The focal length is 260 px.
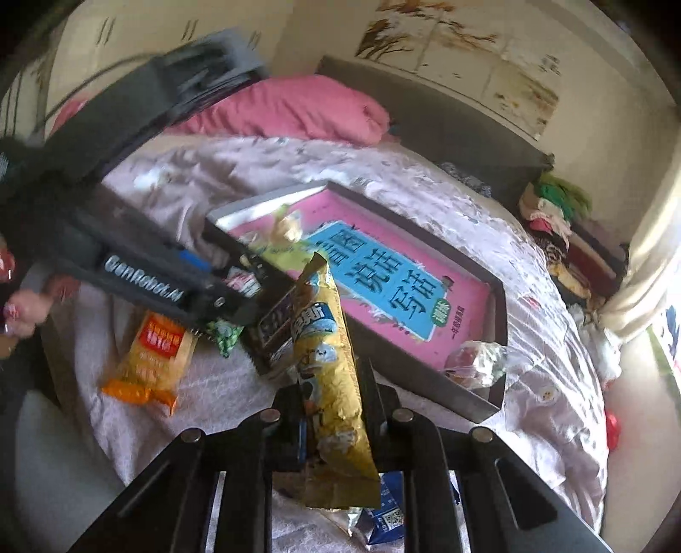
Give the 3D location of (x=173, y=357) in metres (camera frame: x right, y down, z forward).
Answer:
(-0.095, 0.034, 0.127)

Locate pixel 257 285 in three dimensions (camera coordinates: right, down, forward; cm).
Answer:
(-5.2, -0.8, 16.5)

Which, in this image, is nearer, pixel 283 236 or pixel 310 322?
pixel 310 322

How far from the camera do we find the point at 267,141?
55.0 cm

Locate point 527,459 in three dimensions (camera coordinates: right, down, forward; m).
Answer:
(0.180, 0.154, 0.161)

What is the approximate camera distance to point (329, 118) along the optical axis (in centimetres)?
69.6

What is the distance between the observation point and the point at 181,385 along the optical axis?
135 millimetres

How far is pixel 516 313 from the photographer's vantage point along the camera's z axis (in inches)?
12.78

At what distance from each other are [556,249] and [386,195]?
1367 millimetres

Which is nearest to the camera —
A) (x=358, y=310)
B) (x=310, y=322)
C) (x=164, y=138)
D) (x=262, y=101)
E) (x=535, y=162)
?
(x=310, y=322)

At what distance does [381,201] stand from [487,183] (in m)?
1.674

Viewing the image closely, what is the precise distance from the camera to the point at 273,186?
32.6 centimetres

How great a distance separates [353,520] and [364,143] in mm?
1079

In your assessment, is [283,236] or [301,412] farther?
[283,236]

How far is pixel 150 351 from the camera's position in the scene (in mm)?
120

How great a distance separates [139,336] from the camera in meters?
0.120

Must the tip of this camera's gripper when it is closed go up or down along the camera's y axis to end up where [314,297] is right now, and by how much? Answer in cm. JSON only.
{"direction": "up", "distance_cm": 3.7}

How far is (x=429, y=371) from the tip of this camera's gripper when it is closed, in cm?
7.2

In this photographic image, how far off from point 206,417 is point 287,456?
0.309 feet

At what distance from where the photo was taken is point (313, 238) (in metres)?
0.289

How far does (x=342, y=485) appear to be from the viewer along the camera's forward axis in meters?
0.066

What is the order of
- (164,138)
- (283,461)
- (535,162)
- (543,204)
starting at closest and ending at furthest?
1. (283,461)
2. (164,138)
3. (543,204)
4. (535,162)

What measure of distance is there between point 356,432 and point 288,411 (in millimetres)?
24

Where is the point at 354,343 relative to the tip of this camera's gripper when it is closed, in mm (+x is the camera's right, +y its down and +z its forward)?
(11, -3, 56)

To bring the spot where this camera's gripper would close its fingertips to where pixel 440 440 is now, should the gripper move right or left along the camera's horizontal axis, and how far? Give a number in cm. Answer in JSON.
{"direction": "right", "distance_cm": 2.7}

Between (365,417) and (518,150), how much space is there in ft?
7.299

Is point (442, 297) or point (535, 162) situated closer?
point (442, 297)
